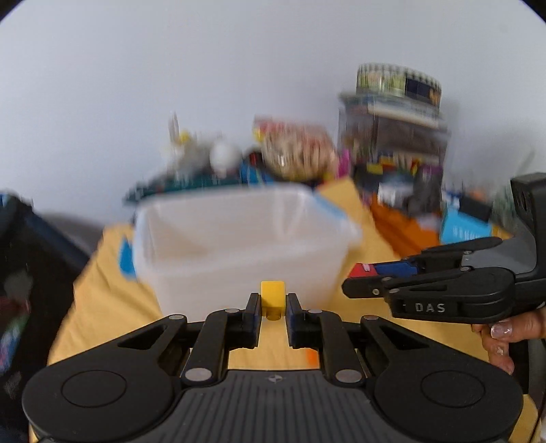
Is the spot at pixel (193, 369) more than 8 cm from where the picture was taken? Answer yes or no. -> No
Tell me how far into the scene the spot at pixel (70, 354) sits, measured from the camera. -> About 22 cm
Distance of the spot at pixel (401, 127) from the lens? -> About 56 cm
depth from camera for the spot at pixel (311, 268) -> About 29 cm
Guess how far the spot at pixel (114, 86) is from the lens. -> About 53 cm
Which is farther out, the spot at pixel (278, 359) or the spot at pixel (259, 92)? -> The spot at pixel (259, 92)
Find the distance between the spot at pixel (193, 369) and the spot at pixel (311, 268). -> About 24 cm
